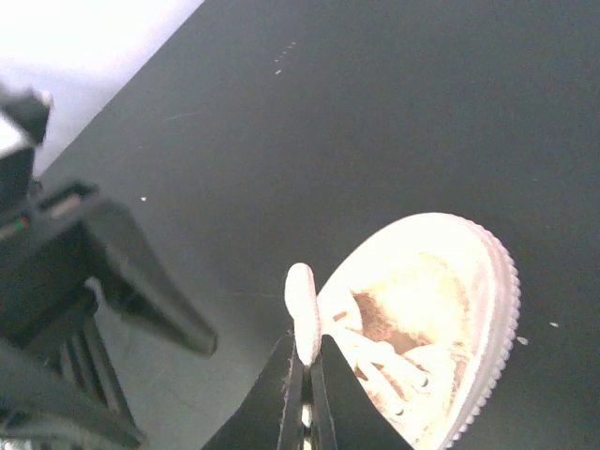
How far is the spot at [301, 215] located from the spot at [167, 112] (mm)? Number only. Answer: 275
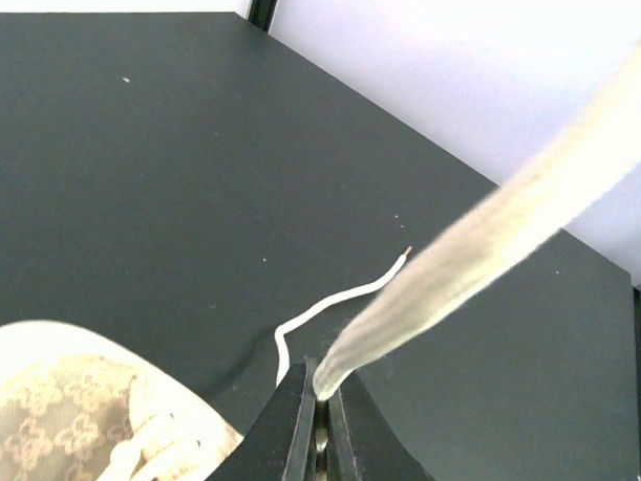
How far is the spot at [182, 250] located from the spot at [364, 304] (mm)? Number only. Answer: 139
